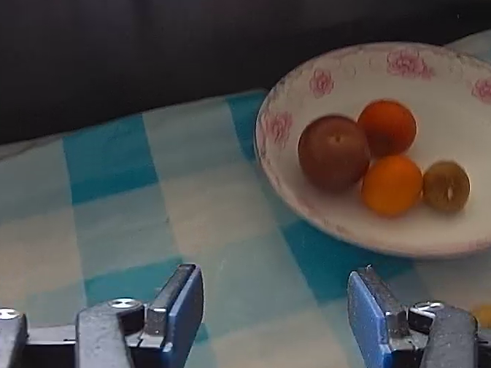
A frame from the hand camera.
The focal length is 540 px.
If the robot turned its wrist camera as little as possible so that the small orange at <389, 191> just slipped out of view, would it turn right or left? left
If arms enter from the left and right edges of the photo and the nearer arm always does the grasp, should the left arm take the white flowered plate at <479, 118>? no
